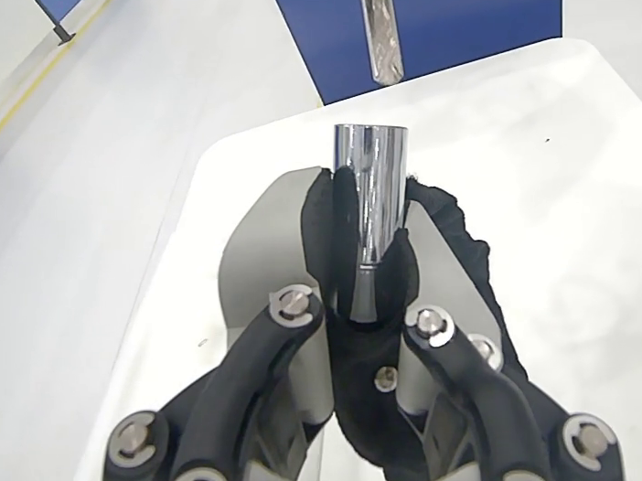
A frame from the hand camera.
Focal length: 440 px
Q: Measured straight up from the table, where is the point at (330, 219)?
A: 0.275 meters
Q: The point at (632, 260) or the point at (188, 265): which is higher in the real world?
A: the point at (188, 265)
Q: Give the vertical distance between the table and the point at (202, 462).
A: 0.291 meters
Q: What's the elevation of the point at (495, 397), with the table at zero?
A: 0.272 meters
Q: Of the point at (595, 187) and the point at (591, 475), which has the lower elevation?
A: the point at (595, 187)
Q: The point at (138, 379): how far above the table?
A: 0.033 meters
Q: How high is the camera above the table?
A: 0.353 meters
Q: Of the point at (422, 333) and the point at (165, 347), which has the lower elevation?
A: the point at (165, 347)
